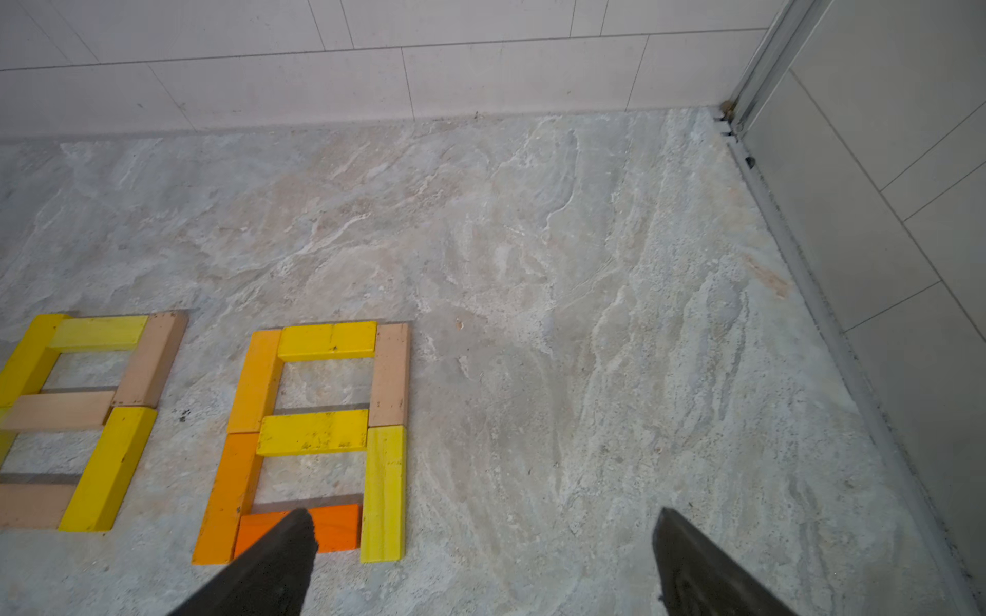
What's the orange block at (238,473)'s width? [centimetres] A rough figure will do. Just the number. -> 3
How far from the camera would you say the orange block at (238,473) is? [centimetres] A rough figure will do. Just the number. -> 28
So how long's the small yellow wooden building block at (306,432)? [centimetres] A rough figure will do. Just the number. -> 9
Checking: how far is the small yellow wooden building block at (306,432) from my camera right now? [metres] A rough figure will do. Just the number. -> 0.29
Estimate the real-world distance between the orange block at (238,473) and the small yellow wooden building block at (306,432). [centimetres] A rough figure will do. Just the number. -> 6
